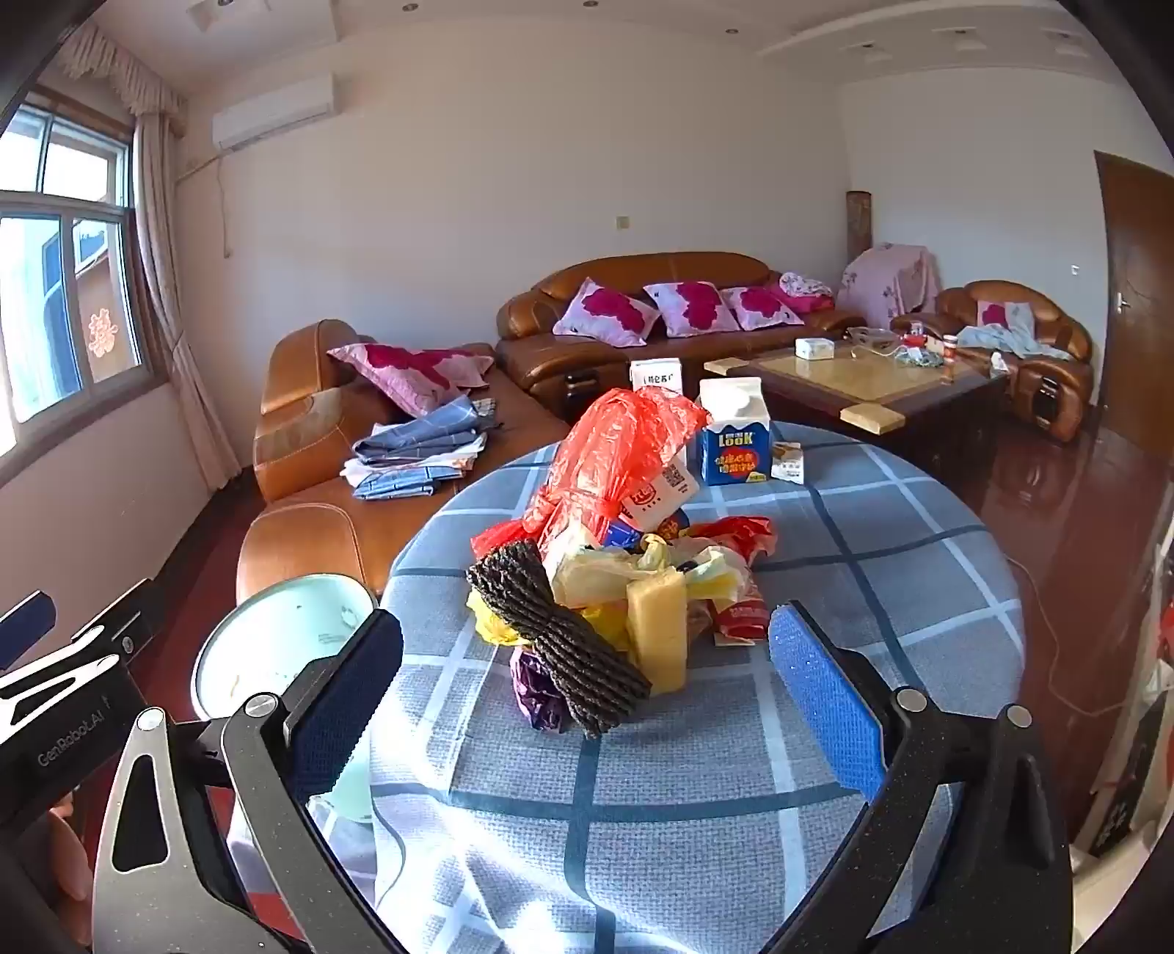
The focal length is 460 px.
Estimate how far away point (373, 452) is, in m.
1.07
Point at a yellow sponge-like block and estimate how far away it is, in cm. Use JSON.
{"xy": [658, 604], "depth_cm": 23.0}
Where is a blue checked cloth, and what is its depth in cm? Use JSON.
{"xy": [687, 829], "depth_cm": 17.0}
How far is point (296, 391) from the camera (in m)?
1.31
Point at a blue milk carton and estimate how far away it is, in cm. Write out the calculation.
Location: (735, 445)
Edges: (733, 378), (736, 483)
Size in the image = √((736 - 733)² + (483 - 378)²) = 105 px
Actual size ≈ 11.3 cm
Depth = focal length × actual size / size in the image = 460 × 11.3 / 105 = 49.5 cm
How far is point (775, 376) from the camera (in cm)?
138.2
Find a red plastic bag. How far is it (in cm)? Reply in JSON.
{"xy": [629, 435], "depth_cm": 29.5}
